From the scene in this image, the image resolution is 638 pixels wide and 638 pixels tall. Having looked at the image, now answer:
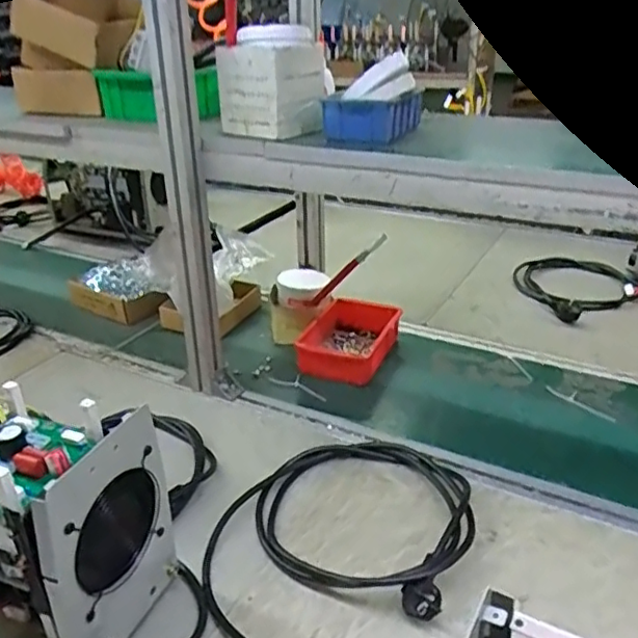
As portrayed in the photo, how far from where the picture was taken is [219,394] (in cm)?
101.4

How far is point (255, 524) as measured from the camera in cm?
76.0

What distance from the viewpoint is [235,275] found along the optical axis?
1.323 m

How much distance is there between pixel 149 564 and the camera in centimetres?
64.3

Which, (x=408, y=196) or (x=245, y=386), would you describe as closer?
(x=408, y=196)

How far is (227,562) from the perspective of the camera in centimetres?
71.4

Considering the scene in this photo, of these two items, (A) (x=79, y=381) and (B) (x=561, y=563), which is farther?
(A) (x=79, y=381)

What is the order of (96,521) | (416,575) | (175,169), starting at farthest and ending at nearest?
(175,169), (416,575), (96,521)

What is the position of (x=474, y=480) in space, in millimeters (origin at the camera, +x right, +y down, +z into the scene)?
(203, 211, 834)

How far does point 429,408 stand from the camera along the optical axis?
99.7 centimetres

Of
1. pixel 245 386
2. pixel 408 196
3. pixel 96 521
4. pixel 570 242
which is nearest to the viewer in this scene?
pixel 96 521

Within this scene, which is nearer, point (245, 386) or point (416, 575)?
point (416, 575)

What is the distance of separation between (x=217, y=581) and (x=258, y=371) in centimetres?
42.5

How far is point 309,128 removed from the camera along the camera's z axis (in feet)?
2.772

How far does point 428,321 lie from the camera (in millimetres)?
1242

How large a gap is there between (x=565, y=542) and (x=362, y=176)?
497 millimetres

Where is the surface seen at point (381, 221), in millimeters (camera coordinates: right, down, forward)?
(168, -260, 1704)

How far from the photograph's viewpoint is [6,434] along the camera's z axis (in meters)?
0.580

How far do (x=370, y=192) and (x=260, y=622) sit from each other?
0.503 m

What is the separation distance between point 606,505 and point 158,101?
75.9cm

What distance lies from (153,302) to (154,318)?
3.1 cm

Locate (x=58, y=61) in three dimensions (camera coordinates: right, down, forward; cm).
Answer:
(-41.2, -40.7, 100.8)

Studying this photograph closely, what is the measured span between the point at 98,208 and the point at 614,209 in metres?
1.349
